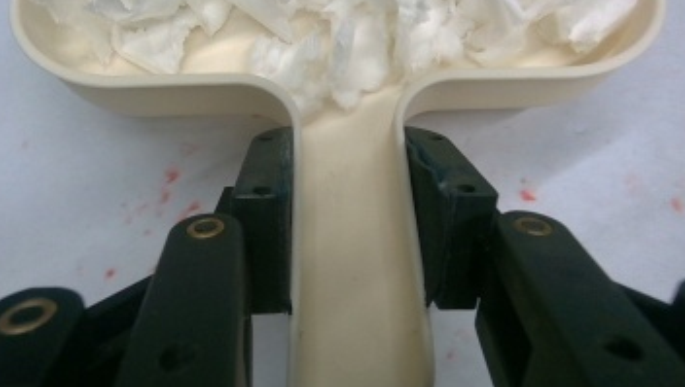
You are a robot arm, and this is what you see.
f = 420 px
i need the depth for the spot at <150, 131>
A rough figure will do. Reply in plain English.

Depth: 132 mm.

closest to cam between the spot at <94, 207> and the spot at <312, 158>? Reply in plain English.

The spot at <312, 158> is nearer.

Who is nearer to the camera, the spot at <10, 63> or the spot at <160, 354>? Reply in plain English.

The spot at <160, 354> is closer to the camera.

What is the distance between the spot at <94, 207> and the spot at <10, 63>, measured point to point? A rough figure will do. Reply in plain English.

I'd say 60 mm.

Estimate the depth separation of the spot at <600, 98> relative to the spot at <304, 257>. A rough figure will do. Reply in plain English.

Roughly 46 mm.

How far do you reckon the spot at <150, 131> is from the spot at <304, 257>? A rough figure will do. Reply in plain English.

Looks like 74 mm.

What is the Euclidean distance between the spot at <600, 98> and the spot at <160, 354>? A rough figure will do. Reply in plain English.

Somewhere around 148 mm.

